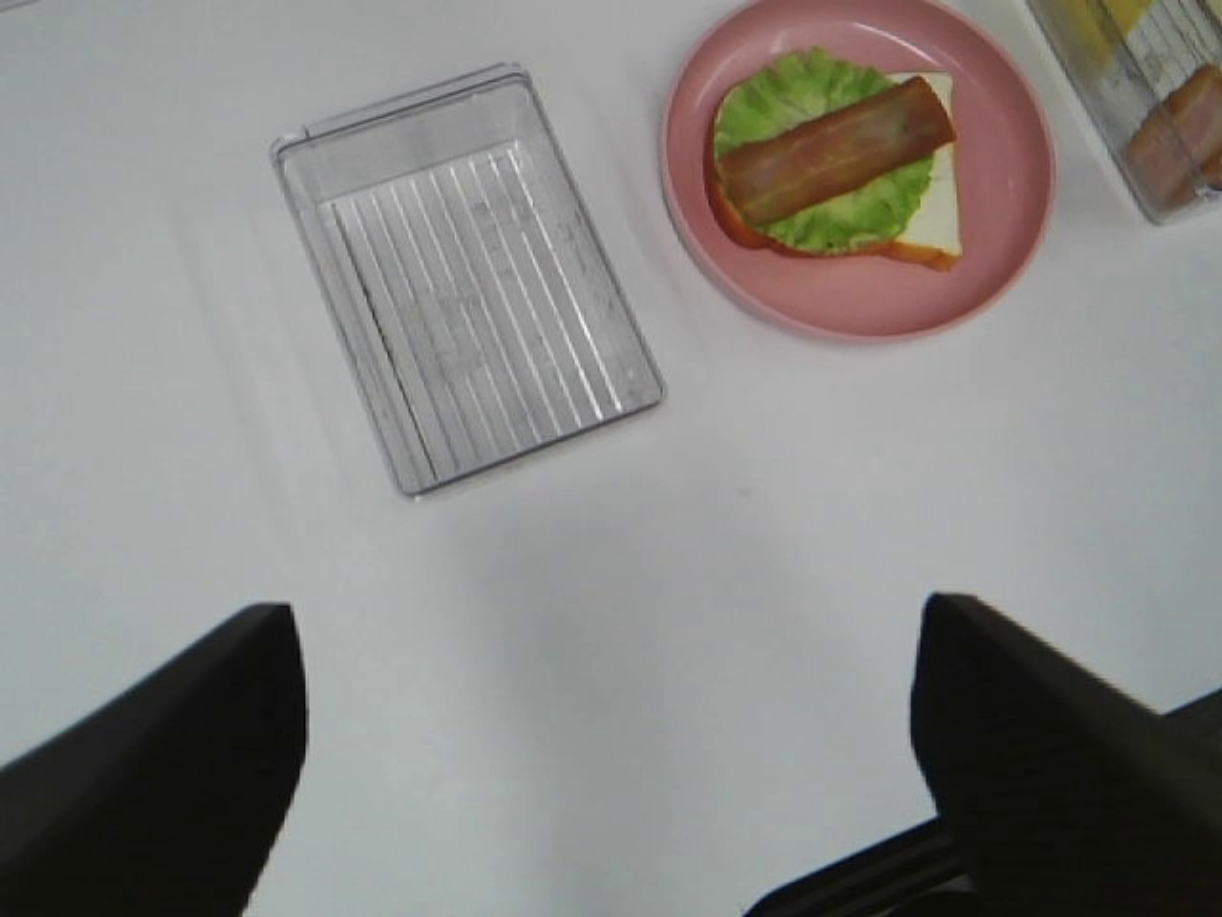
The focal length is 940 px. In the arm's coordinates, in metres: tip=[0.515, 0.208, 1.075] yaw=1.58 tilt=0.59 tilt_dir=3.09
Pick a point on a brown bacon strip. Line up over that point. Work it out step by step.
Brown bacon strip: at (778, 176)
Spot straight below the gripper: (557, 639)
Gap right in the image ≈ 0.108 m
Gap up in the image ≈ 0.236 m
Image right, in the arm's axes = (cos(yaw), sin(yaw)) = (cos(1.58), sin(1.58)) = (-0.009, 1.000)
Image up, in the arm's axes = (-sin(yaw), cos(yaw)) = (-1.000, -0.009)
Move = gap right × image right + gap up × image up = 0.108 × (-0.009, 1.000) + 0.236 × (-1.000, -0.009) = (-0.237, 0.106) m
Target = tip + move = (0.515, 0.208) + (-0.237, 0.106) = (0.278, 0.314) m
Length of the move = √((-0.237)² + 0.106²) = 0.260 m
Lined up before the move (within 0.02 m)? 0.260 ≥ 0.02, so no
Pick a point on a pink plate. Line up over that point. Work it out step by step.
Pink plate: at (860, 297)
Spot straight below the gripper: (557, 639)
Gap right in the image ≈ 0.157 m
Gap up in the image ≈ 0.181 m
Image right, in the arm's axes = (cos(yaw), sin(yaw)) = (cos(1.58), sin(1.58)) = (-0.009, 1.000)
Image up, in the arm's axes = (-sin(yaw), cos(yaw)) = (-1.000, -0.009)
Move = gap right × image right + gap up × image up = 0.157 × (-0.009, 1.000) + 0.181 × (-1.000, -0.009) = (-0.182, 0.155) m
Target = tip + move = (0.515, 0.208) + (-0.182, 0.155) = (0.333, 0.363) m
Length of the move = √((-0.182)² + 0.155²) = 0.239 m
Lined up before the move (within 0.02 m)? 0.239 ≥ 0.02, so no
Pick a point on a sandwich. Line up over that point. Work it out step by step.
Sandwich: at (829, 153)
Spot straight below the gripper: (557, 639)
Gap right in the image ≈ 0.135 m
Gap up in the image ≈ 0.250 m
Image right, in the arm's axes = (cos(yaw), sin(yaw)) = (cos(1.58), sin(1.58)) = (-0.009, 1.000)
Image up, in the arm's axes = (-sin(yaw), cos(yaw)) = (-1.000, -0.009)
Move = gap right × image right + gap up × image up = 0.135 × (-0.009, 1.000) + 0.250 × (-1.000, -0.009) = (-0.251, 0.133) m
Target = tip + move = (0.515, 0.208) + (-0.251, 0.133) = (0.264, 0.341) m
Length of the move = √((-0.251)² + 0.133²) = 0.284 m
Lined up before the move (within 0.02 m)? 0.284 ≥ 0.02, so no
